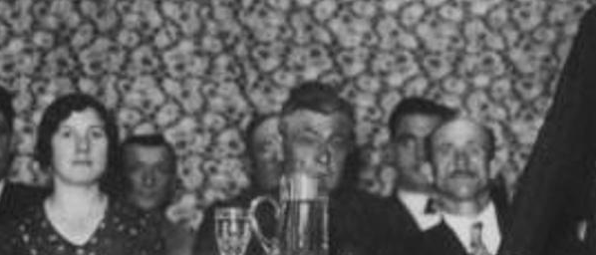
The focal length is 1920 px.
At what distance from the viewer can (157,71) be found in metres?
6.91

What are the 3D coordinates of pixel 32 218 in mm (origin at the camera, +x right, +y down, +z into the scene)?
(-690, 237, 4957)

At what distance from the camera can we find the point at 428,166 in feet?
20.8

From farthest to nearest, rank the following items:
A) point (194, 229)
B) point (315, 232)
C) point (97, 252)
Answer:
point (194, 229) → point (97, 252) → point (315, 232)

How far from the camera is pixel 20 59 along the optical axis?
6.84m

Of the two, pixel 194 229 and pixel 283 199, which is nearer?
pixel 283 199

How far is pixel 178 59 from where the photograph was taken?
22.7 feet

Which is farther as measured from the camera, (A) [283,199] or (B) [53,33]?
(B) [53,33]

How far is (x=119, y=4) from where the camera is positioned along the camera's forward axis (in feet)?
22.7

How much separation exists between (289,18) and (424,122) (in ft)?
2.67

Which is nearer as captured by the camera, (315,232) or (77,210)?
(315,232)

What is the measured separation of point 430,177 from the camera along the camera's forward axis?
6.28 metres

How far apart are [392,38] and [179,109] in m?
0.82

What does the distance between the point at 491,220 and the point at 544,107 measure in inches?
48.2

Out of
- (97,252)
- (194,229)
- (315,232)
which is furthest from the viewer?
(194,229)

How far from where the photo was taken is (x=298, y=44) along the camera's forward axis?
696 cm

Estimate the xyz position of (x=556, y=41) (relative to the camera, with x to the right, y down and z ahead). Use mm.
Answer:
(938, -313, 6994)

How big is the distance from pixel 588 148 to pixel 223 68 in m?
3.44

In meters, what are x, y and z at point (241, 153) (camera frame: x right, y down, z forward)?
(-0.20, 0.10, 6.91)

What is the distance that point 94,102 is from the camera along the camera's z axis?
5.07m

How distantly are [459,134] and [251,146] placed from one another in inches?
31.8

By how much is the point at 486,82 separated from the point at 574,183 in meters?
3.40

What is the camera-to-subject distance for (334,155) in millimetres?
5773
